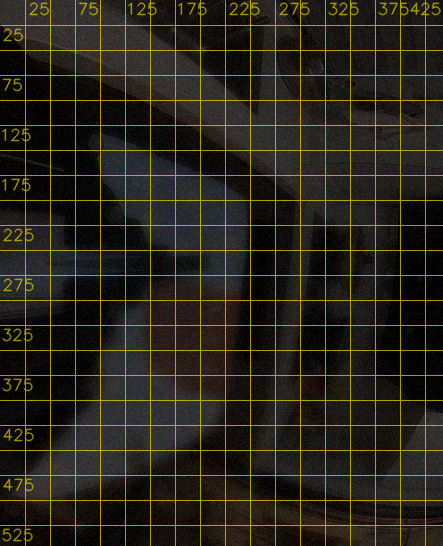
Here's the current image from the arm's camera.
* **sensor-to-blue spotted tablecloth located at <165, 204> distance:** 39.1 centimetres.
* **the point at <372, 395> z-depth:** 107.1 centimetres.
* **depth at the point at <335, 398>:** 120.1 centimetres.
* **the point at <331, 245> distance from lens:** 100.1 centimetres.
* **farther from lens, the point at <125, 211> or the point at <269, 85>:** The point at <269, 85>.
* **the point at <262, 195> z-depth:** 88.3 centimetres.
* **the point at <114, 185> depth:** 31.0 centimetres.
